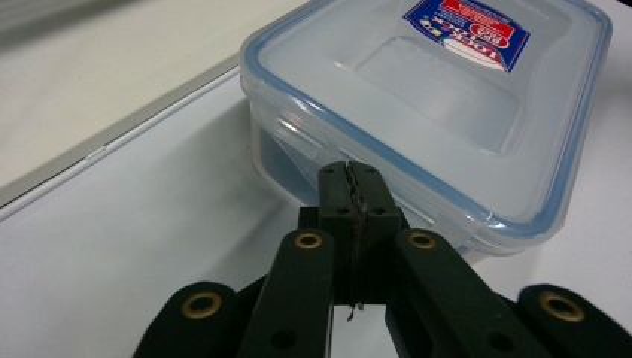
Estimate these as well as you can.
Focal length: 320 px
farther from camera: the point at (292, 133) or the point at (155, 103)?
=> Farther: the point at (155, 103)
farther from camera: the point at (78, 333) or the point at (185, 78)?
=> Farther: the point at (185, 78)
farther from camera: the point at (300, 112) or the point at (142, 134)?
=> Farther: the point at (142, 134)
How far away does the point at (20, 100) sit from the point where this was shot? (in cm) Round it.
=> Depth: 16 centimetres.
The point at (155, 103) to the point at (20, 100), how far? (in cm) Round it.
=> Straight line: 6 centimetres.
